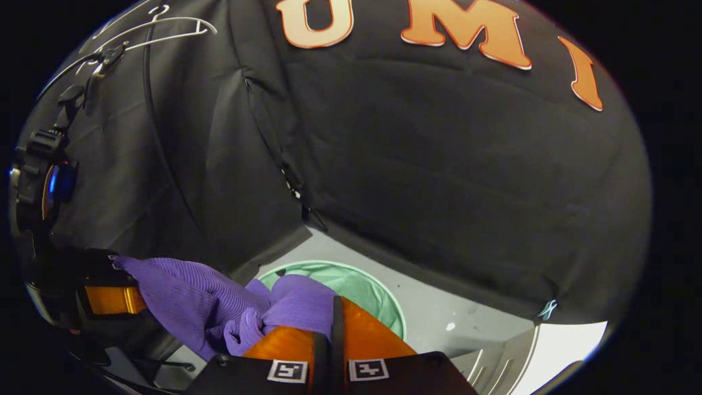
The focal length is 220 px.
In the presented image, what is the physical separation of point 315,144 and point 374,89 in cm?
32.9

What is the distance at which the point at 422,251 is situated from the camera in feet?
2.577

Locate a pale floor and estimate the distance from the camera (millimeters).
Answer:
(461, 313), 691 millimeters

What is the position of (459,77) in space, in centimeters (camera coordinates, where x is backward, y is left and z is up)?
(-43.6, -29.4, 35.8)

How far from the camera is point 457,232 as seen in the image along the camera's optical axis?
0.670m

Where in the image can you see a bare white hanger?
[162, 28]

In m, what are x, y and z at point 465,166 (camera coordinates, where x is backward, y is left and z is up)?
(-0.556, -0.329, 0.104)

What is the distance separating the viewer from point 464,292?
74.3cm

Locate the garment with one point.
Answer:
(189, 293)

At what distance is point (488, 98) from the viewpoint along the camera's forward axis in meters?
0.428

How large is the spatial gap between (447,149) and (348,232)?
580 millimetres

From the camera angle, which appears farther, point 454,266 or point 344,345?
point 454,266

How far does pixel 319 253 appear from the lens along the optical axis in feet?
3.111

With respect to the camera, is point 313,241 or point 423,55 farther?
point 313,241

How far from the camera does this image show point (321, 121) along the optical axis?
0.721 meters

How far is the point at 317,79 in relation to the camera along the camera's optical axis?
24.96 inches

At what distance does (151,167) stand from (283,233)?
690 millimetres

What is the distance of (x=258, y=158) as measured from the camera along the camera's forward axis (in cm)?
85.0

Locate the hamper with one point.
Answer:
(365,283)

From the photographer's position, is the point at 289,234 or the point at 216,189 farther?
the point at 289,234

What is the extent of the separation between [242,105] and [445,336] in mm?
1328
